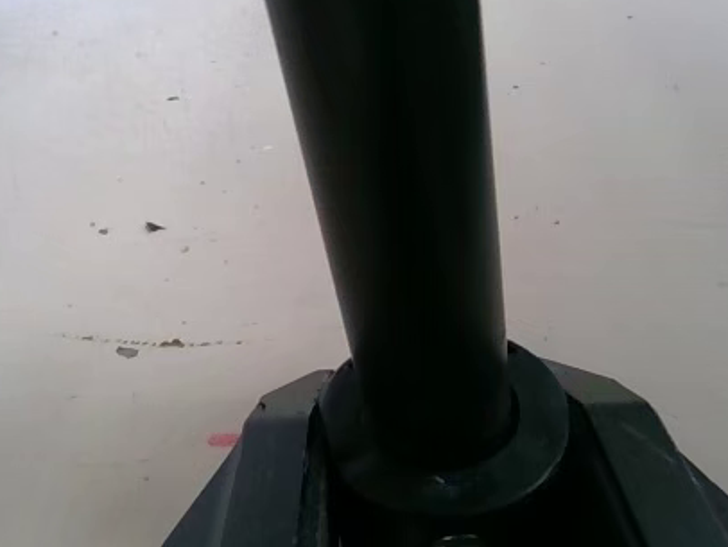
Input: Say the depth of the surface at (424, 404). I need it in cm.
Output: 6.8 centimeters
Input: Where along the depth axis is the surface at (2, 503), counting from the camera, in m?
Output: 0.101 meters
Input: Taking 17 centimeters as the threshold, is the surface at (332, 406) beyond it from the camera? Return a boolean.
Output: False
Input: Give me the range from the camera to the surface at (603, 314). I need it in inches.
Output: 4.8 inches
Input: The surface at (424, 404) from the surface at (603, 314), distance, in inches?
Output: 2.5 inches
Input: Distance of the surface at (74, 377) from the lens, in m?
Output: 0.118 meters
